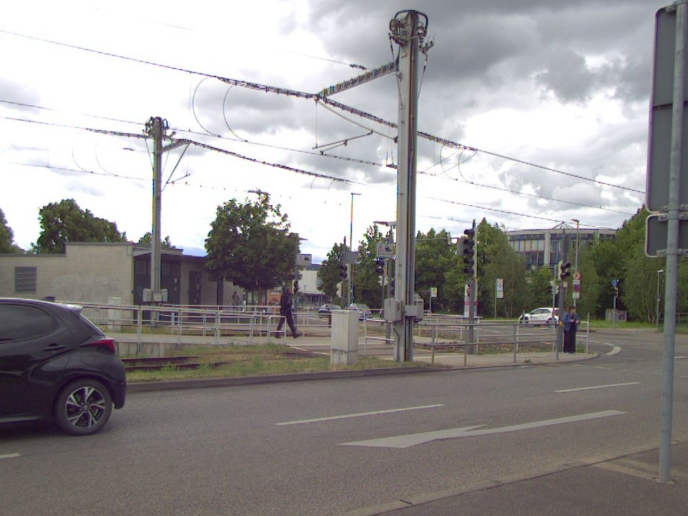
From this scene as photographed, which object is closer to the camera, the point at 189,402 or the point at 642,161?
the point at 642,161

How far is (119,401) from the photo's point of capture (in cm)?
697

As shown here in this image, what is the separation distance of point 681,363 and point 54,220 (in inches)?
1864

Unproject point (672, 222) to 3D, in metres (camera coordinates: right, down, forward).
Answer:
(2.60, -0.26, 5.32)

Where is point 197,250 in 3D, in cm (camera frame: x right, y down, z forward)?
(-853, -42, 3582)

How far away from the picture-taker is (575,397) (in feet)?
33.1

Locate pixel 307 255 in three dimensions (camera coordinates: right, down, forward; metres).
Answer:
(-1.74, -0.09, 28.92)

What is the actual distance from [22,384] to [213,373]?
185 inches

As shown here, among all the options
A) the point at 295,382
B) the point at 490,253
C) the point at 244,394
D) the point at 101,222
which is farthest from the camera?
the point at 490,253

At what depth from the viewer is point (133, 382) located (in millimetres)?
7086

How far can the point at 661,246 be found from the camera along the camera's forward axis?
5.19 m

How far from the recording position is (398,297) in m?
15.1

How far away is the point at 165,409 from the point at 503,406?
4.78m

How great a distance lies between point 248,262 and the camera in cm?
3450

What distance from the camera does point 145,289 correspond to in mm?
25011

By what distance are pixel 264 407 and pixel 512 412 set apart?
3.34 metres

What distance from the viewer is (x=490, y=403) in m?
9.29

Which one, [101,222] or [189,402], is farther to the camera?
[101,222]

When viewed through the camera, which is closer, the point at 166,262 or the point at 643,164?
the point at 643,164

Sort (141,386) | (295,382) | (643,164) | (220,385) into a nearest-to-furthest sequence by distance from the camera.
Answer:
(643,164)
(141,386)
(220,385)
(295,382)

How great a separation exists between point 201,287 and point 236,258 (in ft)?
14.5

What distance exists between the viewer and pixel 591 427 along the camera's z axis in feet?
25.6

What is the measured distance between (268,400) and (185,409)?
4.41 ft
